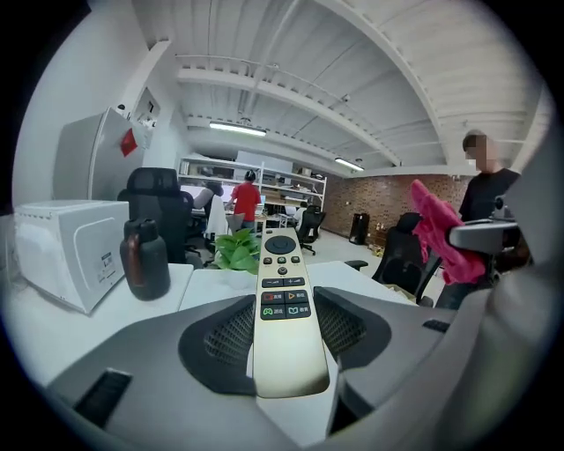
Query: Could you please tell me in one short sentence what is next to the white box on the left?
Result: A dark bottle is next to the white box.
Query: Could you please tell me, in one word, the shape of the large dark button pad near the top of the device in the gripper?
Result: Round
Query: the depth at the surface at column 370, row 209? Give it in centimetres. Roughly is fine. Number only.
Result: 418
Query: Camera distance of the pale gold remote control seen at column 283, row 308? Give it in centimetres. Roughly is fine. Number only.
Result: 9
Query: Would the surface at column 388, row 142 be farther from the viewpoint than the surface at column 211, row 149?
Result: no
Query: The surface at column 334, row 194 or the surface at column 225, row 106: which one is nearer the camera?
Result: surface at column 225, row 106
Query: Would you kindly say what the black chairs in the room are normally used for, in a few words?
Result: Sitting on
